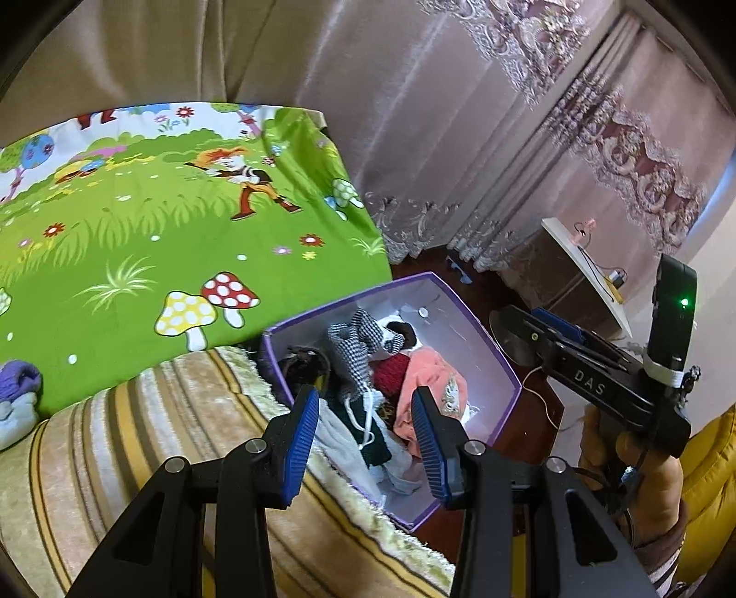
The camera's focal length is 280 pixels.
Input: Point to the green cartoon sheet, then give the depth in inches. Format: JSON
Output: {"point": [138, 239], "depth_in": 10.1}
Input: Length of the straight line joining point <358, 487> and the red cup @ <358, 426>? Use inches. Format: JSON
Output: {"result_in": null}
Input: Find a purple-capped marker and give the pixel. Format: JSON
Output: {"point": null}
